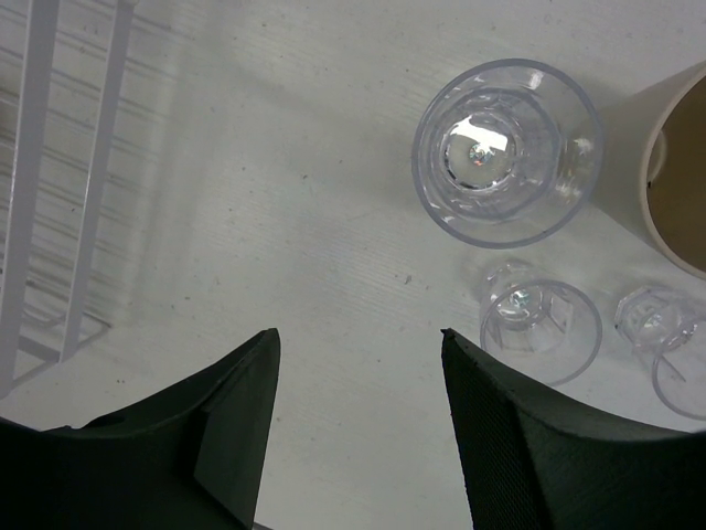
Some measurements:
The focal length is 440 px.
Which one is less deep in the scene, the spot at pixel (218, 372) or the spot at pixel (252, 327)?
the spot at pixel (218, 372)
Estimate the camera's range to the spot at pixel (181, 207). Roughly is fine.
around 12 in
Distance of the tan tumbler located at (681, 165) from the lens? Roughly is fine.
around 10 in
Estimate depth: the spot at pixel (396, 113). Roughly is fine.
around 11 in
